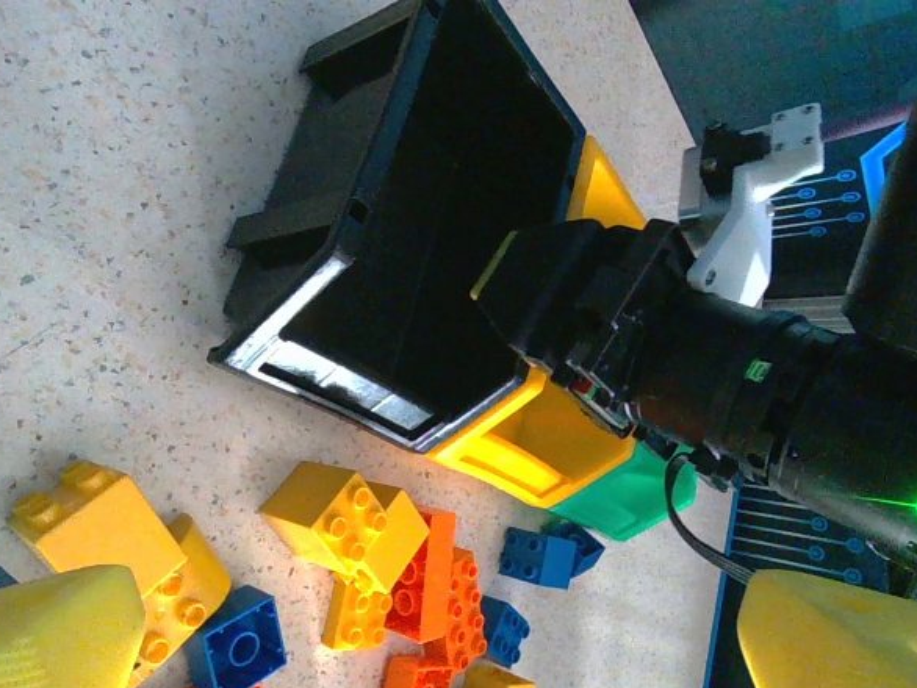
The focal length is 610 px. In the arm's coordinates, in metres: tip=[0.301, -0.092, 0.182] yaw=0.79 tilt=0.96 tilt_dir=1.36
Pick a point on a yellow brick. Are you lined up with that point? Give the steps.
Yellow brick: pixel (94, 519)
Spot straight below the gripper: (76, 479)
Offset right in the image ~ 0.001 m
Offset up in the image ~ -0.011 m
Image right, in the arm's axes = (cos(yaw), sin(yaw)) = (cos(0.79), sin(0.79)) = (0.704, 0.710)
Image up, in the arm's axes = (-sin(yaw), cos(yaw)) = (-0.710, 0.704)
Move = offset right * image right + offset up * image up = 0.001 * (0.704, 0.710) + (-0.011) * (-0.710, 0.704) = (0.009, -0.007) m
Target = tip + move = (0.301, -0.092) + (0.009, -0.007) = (0.310, -0.099) m
Distance to move = sqrt(0.009**2 + (-0.007)**2) = 0.011 m
Lined up (within 0.02 m)? 0.011 < 0.02, so yes
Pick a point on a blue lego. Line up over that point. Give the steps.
Blue lego: pixel (237, 648)
Spot straight below the gripper: (76, 479)
Offset right in the image ~ 0.060 m
Offset up in the image ~ -0.077 m
Image right, in the arm's axes = (cos(yaw), sin(yaw)) = (cos(0.79), sin(0.79)) = (0.704, 0.710)
Image up, in the arm's axes = (-sin(yaw), cos(yaw)) = (-0.710, 0.704)
Move = offset right * image right + offset up * image up = 0.060 * (0.704, 0.710) + (-0.077) * (-0.710, 0.704) = (0.097, -0.012) m
Target = tip + move = (0.301, -0.092) + (0.097, -0.012) = (0.398, -0.104) m
Distance to move = sqrt(0.097**2 + (-0.012)**2) = 0.098 m
Lined up before moving (within 0.02 m)? 0.098 >= 0.02, so no
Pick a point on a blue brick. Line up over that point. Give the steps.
Blue brick: pixel (535, 559)
Spot straight below the gripper: (76, 479)
Offset right in the image ~ 0.263 m
Offset up in the image ~ -0.087 m
Image right, in the arm's axes = (cos(yaw), sin(yaw)) = (cos(0.79), sin(0.79)) = (0.704, 0.710)
Image up, in the arm's axes = (-sin(yaw), cos(yaw)) = (-0.710, 0.704)
Move = offset right * image right + offset up * image up = 0.263 * (0.704, 0.710) + (-0.087) * (-0.710, 0.704) = (0.247, 0.125) m
Target = tip + move = (0.301, -0.092) + (0.247, 0.125) = (0.548, 0.033) m
Distance to move = sqrt(0.247**2 + 0.125**2) = 0.277 m
Lined up before moving (within 0.02 m)? 0.277 >= 0.02, so no
